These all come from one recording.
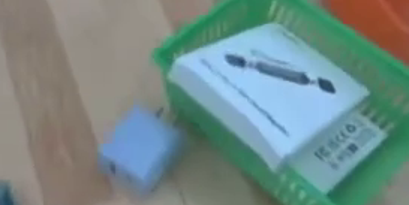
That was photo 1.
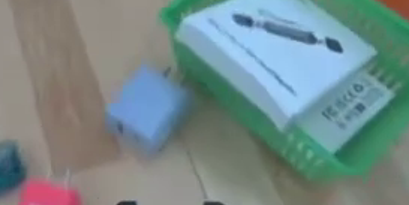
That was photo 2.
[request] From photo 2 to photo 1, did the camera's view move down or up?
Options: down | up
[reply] up
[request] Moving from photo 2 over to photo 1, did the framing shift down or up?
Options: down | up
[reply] up
